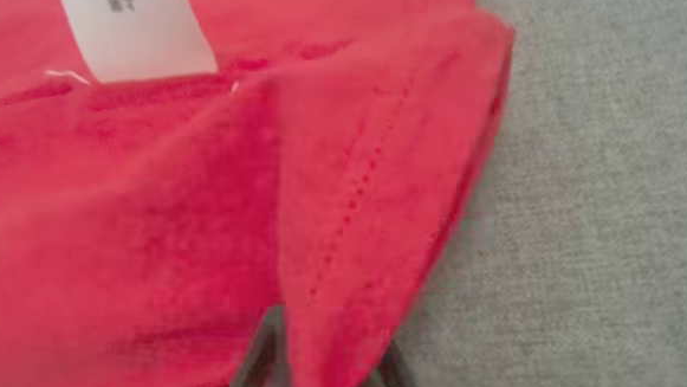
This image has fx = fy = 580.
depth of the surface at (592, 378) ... 8 cm.
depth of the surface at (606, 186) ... 10 cm.
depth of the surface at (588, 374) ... 8 cm.
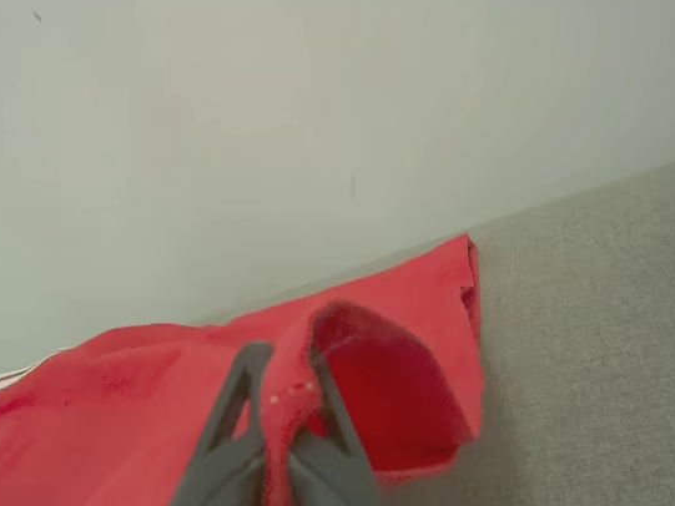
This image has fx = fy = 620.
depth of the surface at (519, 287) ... 29 cm.
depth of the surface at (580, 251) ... 29 cm.
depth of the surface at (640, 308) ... 24 cm.
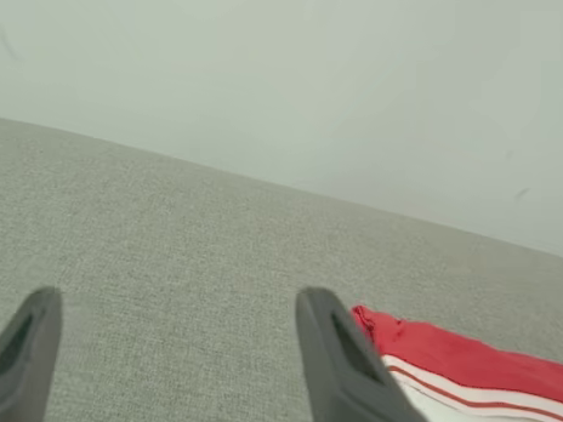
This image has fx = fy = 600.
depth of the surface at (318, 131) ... 63 cm.
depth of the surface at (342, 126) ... 63 cm.
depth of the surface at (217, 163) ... 64 cm.
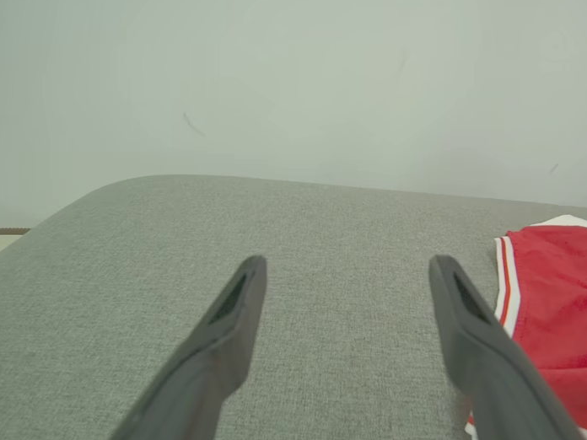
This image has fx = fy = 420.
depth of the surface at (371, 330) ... 25 cm.
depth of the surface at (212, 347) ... 8 cm.
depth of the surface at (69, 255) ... 34 cm.
